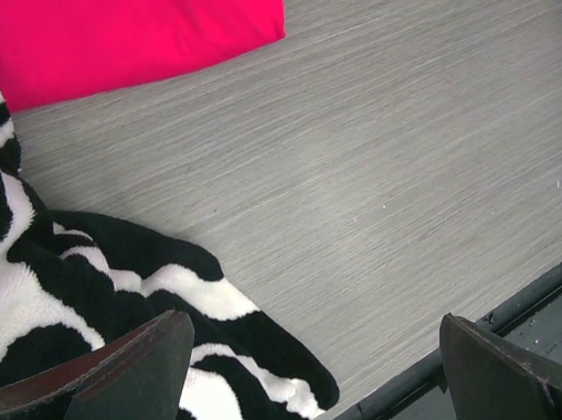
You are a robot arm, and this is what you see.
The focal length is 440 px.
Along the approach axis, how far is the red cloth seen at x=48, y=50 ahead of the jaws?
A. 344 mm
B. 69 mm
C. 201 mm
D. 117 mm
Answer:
C
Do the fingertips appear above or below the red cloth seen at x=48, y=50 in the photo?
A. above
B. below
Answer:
B
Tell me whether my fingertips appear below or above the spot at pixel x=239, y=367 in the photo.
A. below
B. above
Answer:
B
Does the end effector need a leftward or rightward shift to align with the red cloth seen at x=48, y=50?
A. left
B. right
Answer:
A
